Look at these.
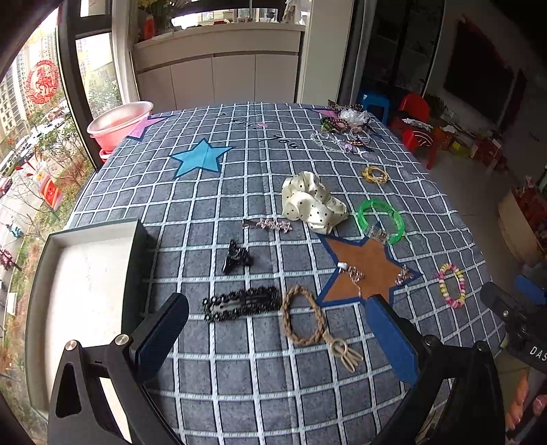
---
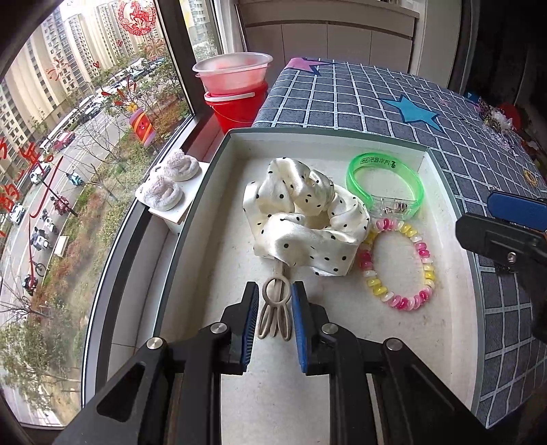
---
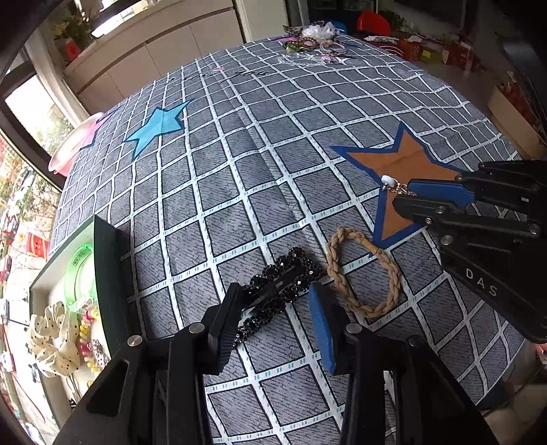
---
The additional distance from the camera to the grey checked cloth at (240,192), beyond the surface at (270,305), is 1.7 inches.
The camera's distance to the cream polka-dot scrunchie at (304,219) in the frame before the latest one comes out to 4.6 inches.
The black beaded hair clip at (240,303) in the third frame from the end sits 8.3 inches from the camera.
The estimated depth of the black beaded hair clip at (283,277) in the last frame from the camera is 5.2 inches.
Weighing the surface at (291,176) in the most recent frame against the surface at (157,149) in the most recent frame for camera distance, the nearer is the surface at (291,176) in the most recent frame.
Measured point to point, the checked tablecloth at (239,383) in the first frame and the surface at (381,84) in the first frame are 85.7 inches apart.
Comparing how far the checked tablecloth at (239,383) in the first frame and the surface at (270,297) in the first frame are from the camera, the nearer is the checked tablecloth at (239,383) in the first frame.
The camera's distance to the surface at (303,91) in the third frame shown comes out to 9.0 inches.
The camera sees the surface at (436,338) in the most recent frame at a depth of 4.1 inches.
